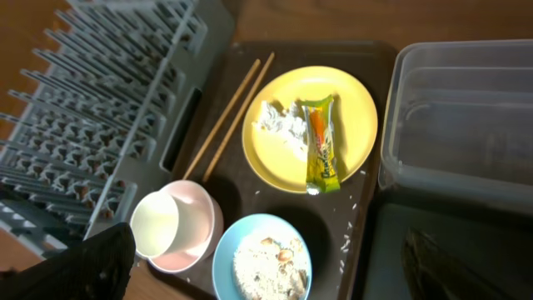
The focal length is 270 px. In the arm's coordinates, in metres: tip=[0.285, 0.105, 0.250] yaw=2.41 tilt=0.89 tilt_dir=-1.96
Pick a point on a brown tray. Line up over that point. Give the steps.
Brown tray: pixel (321, 213)
Going straight down, the gripper lands at: (349, 256)
Gap right in the picture ≈ -0.029 m
Gap up in the picture ≈ 0.050 m
Picture right, in the arm's axes = (cos(yaw), sin(yaw)) = (cos(2.41), sin(2.41)) = (-0.744, 0.668)
Picture up, in the arm's axes = (-sin(yaw), cos(yaw)) = (-0.668, -0.744)
Move = gap right × picture right + gap up × picture up = -0.029 × (-0.744, 0.668) + 0.050 × (-0.668, -0.744) = (-0.012, -0.057) m
Target = tip + move = (0.285, 0.105) + (-0.012, -0.057) = (0.273, 0.048) m
Distance to move = √((-0.012)² + (-0.057)²) = 0.058 m
Already lined up (within 0.02 m)? 0.058 ≥ 0.02, so no
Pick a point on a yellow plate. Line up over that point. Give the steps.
Yellow plate: pixel (310, 82)
Going straight down, the gripper lands at: (349, 256)
Gap right in the picture ≈ -0.028 m
Gap up in the picture ≈ 0.238 m
Picture right, in the arm's axes = (cos(yaw), sin(yaw)) = (cos(2.41), sin(2.41)) = (-0.744, 0.668)
Picture up, in the arm's axes = (-sin(yaw), cos(yaw)) = (-0.668, -0.744)
Move = gap right × picture right + gap up × picture up = -0.028 × (-0.744, 0.668) + 0.238 × (-0.668, -0.744) = (-0.138, -0.196) m
Target = tip + move = (0.285, 0.105) + (-0.138, -0.196) = (0.147, -0.091) m
Distance to move = √((-0.138)² + (-0.196)²) = 0.240 m
Already lined up (within 0.02 m)? 0.240 ≥ 0.02, so no
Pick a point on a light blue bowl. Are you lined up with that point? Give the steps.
Light blue bowl: pixel (265, 223)
Going straight down, the gripper lands at: (349, 256)
Gap right in the picture ≈ -0.095 m
Gap up in the picture ≈ 0.038 m
Picture right, in the arm's axes = (cos(yaw), sin(yaw)) = (cos(2.41), sin(2.41)) = (-0.744, 0.668)
Picture up, in the arm's axes = (-sin(yaw), cos(yaw)) = (-0.668, -0.744)
Move = gap right × picture right + gap up × picture up = -0.095 × (-0.744, 0.668) + 0.038 × (-0.668, -0.744) = (0.045, -0.092) m
Target = tip + move = (0.285, 0.105) + (0.045, -0.092) = (0.330, 0.013) m
Distance to move = √(0.045² + (-0.092)²) = 0.102 m
Lined up (within 0.02 m)? 0.102 ≥ 0.02, so no
